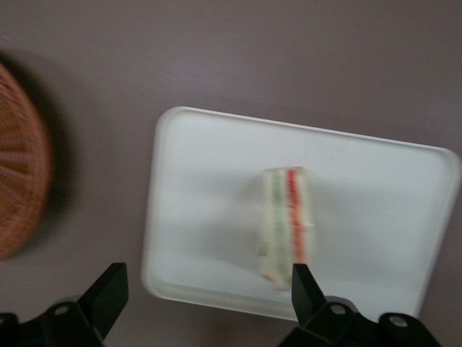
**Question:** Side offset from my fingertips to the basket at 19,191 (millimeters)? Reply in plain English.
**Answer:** Should be 274 mm left.

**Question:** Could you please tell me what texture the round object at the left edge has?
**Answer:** It has a woven, wicker-like texture.

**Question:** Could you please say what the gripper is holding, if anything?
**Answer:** It doesn't appear to be holding anything.

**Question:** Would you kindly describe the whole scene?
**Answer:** A white rectangular tray with rounded corners sits on a plain greyish-brown surface, and a striped item that looks like a sandwich is on it. Part of a reddish-brown wicker basket is visible at the left edge. Two black gripper fingers reach in from the bottom, and the image is slightly blurry.

